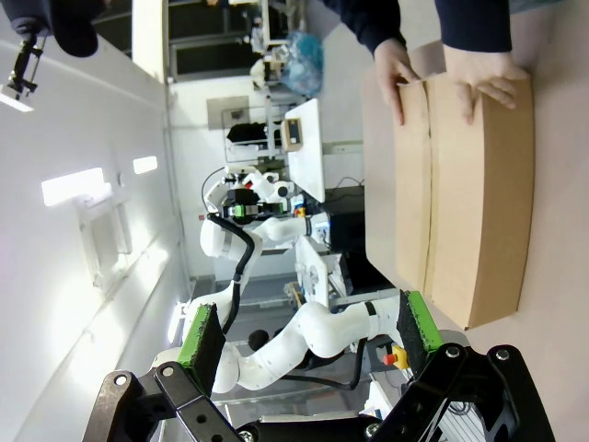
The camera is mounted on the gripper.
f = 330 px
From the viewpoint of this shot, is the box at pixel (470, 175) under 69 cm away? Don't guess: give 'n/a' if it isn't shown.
Yes.

